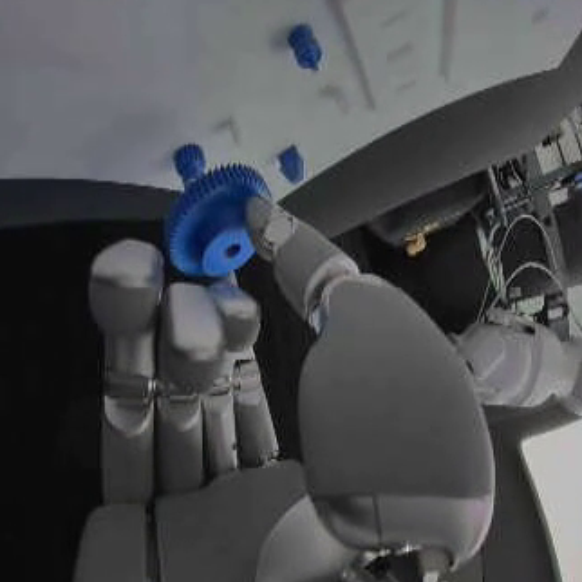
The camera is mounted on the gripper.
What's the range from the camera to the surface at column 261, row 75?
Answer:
Roughly 12.4 centimeters
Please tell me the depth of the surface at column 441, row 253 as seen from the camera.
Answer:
Roughly 231.4 centimeters
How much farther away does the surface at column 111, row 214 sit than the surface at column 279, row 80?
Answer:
Roughly 5.1 centimeters
